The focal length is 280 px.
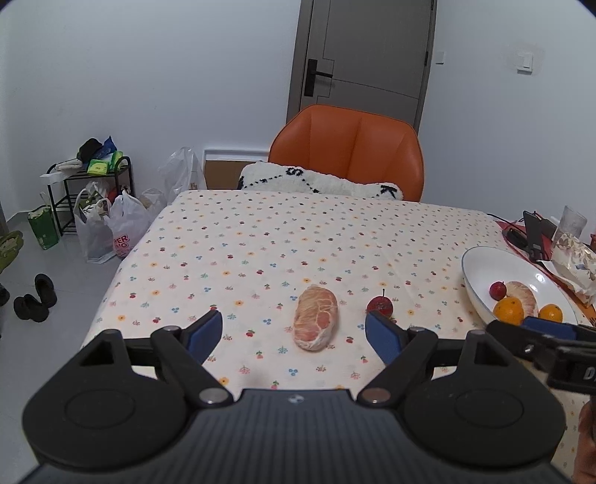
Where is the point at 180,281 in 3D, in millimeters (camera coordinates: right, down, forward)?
(-124, 35, 278)

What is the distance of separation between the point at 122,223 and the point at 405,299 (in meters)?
1.379

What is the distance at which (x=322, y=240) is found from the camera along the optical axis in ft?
1.257

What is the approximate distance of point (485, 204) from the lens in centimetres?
109.0

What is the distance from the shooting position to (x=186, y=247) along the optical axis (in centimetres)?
33.1

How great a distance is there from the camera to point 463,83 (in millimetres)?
1117

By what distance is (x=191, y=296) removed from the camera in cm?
26.2

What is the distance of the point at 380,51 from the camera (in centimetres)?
133.2

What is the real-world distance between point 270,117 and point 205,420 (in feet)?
5.587

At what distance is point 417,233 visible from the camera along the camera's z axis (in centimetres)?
44.0

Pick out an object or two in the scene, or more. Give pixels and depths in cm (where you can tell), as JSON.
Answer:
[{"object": "plate", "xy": [481, 267], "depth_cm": 32.9}, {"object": "chair", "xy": [346, 148], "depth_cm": 83.1}, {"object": "small apple", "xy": [380, 305]}, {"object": "worktop", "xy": [298, 238], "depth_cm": 38.2}]

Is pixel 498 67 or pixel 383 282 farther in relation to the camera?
pixel 498 67

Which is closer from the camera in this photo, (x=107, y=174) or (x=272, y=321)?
(x=272, y=321)

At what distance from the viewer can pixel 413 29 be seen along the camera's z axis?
4.077 ft

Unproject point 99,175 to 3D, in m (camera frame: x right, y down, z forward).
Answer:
(-1.182, -0.441, 1.319)

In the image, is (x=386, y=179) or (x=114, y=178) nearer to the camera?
(x=386, y=179)

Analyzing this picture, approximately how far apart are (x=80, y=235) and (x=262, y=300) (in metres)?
1.587

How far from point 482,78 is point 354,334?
1491 millimetres
